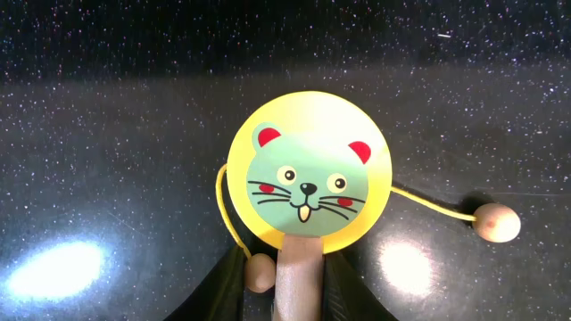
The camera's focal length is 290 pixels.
Operator: Is the surface at (488, 201) in excess of 72 mm from the lens?
Robot: Yes.
Operator: Is the surface at (447, 62) in excess of 40 mm from the lens?
Robot: Yes.
Operator: Is the yellow rattle drum at (307, 182) in excess of 47 mm from the lens?
Robot: Yes.
Operator: Is the surface at (383, 89) in excess of 200 mm from the lens?
Robot: No.
Operator: Is the surface at (241, 70) in excess of 220 mm from the lens?
Robot: No.
